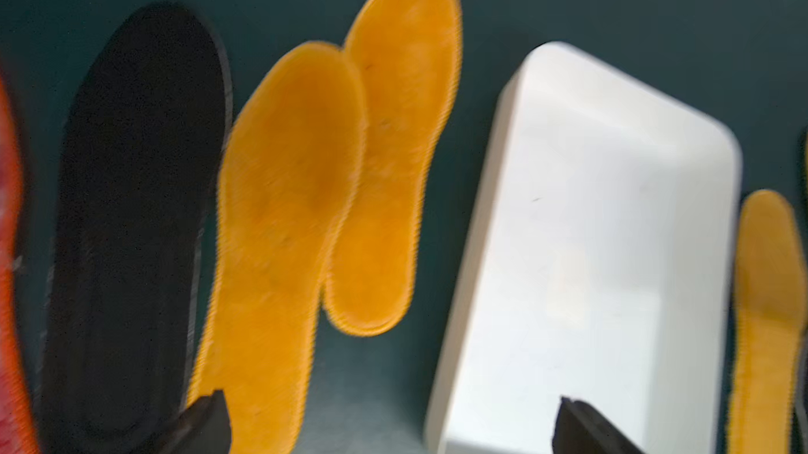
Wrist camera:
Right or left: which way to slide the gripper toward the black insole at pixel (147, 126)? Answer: Left.
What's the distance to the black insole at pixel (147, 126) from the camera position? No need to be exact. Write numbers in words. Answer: Twenty-two centimetres.
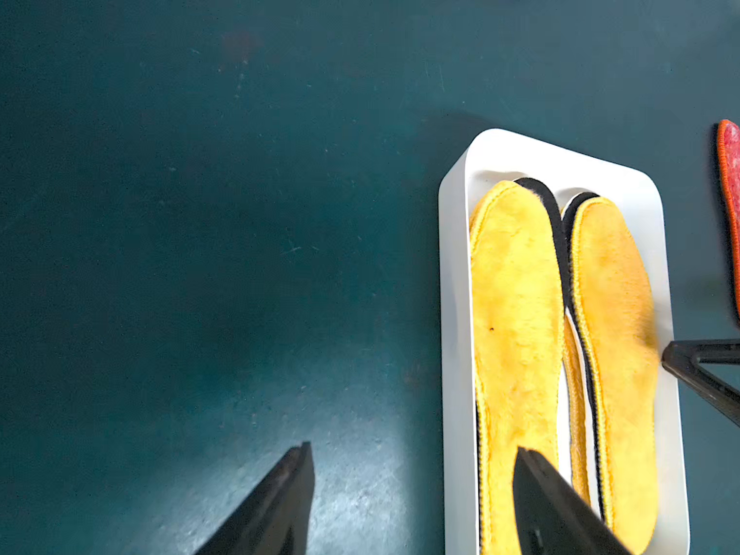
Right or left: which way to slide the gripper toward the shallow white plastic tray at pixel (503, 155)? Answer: Right.
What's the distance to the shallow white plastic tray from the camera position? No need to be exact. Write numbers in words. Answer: Twenty centimetres.
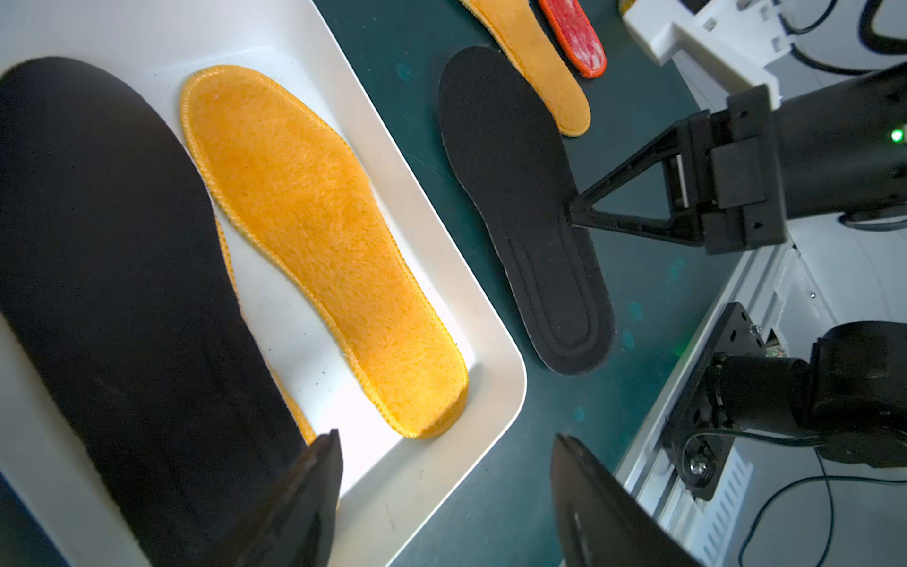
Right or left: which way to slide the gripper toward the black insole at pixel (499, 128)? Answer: Right.
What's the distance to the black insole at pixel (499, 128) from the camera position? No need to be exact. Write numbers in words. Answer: Twenty-five centimetres.
